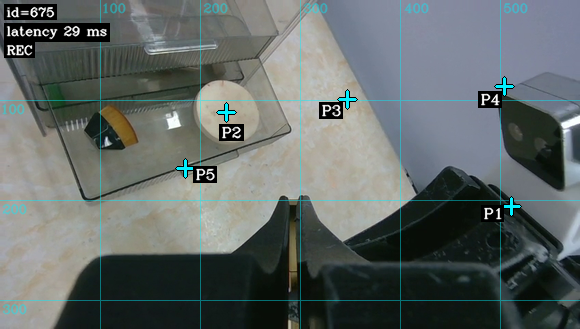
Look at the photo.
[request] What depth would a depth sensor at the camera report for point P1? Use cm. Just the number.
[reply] 15
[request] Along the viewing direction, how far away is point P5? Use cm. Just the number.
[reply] 31
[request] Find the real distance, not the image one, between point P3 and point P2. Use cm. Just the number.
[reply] 32
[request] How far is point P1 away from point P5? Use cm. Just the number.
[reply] 28
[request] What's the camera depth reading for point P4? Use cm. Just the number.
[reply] 53
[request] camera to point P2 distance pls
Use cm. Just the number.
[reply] 39
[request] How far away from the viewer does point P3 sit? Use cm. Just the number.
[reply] 63
